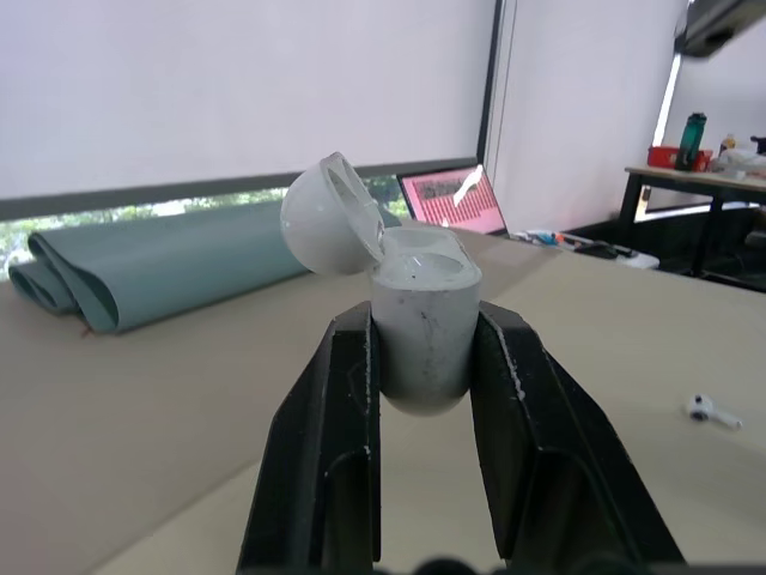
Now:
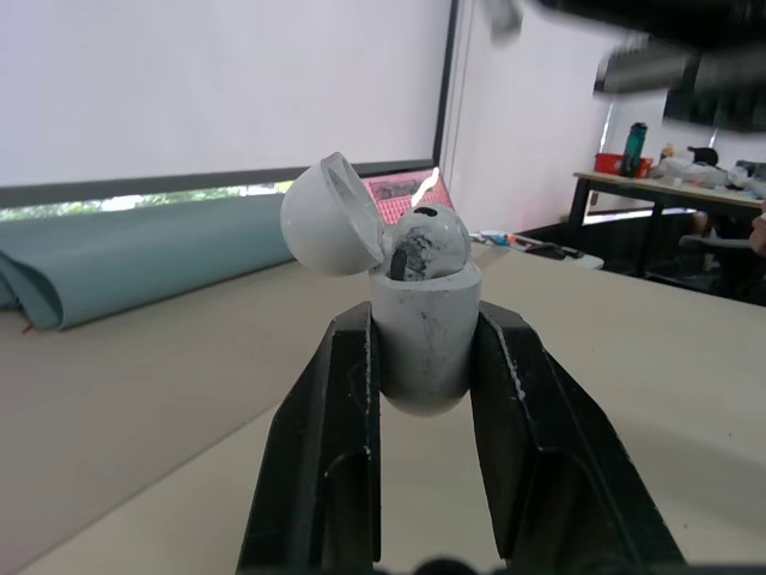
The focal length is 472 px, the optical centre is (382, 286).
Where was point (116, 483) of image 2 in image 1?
[167, 490]
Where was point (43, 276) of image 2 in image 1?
[100, 280]
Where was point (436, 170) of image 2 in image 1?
[479, 168]
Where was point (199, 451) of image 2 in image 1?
[247, 459]
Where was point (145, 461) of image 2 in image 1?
[194, 469]
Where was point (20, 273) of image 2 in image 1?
[79, 278]
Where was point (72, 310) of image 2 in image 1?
[127, 314]
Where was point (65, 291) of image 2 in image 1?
[119, 296]
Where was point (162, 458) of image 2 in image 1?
[211, 466]
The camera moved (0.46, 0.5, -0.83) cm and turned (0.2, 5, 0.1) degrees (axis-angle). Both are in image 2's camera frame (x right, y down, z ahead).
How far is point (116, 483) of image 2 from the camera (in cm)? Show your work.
Match in image 1: (167, 490)
Lens distortion: small
With the camera's turn undone = (167, 490) rotated by (-0.2, -5, -0.1) degrees = (115, 502)
Parallax in y = 502 − 483 = 19 px
Pixels from centre = 502 − 286 = 216 px
Depth = (focal length × move down − pixels from centre × move ahead) ÷ parallax = (472 × 0.5 − 216 × (-0.83)) ÷ 19 = (236 − (-179.28)) ÷ 19 = 415.28 ÷ 19 = 21.9 cm
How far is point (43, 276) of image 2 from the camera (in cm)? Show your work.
Match in image 1: (100, 280)
Lens distortion: small
With the camera's turn undone = (100, 280) rotated by (-0.2, -5, -0.1) degrees = (41, 282)
Parallax in y = 282 − 276 = 6 px, too small to triangulate
Estimated depth ≈ 35.4 cm
